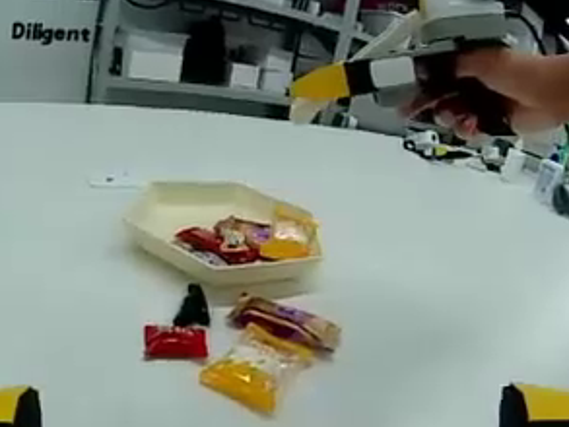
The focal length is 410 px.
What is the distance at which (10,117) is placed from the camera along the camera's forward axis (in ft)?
2.46

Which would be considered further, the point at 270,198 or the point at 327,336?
the point at 270,198

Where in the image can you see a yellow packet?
(249,375)

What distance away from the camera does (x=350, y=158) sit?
102.0cm

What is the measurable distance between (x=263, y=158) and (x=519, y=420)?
2.556 ft

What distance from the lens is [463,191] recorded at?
99.9 centimetres

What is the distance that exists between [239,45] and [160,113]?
192.0 centimetres

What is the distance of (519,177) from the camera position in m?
1.57

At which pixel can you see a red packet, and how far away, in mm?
[173, 342], 271 mm

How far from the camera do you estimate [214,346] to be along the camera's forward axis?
0.29 meters

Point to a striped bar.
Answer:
(288, 323)

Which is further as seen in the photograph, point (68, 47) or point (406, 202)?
point (68, 47)

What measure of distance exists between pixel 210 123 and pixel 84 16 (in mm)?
1835

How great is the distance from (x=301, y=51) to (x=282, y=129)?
1975 millimetres

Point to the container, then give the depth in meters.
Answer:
(218, 229), 0.410 meters

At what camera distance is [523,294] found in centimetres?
49.4

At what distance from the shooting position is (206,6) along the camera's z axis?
97.17 inches

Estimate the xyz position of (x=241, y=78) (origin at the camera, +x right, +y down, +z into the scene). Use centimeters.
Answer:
(-27.5, -88.2, 258.1)

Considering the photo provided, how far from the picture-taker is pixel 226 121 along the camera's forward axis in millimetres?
1140

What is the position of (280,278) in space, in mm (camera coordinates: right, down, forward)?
(-4, 61, 385)
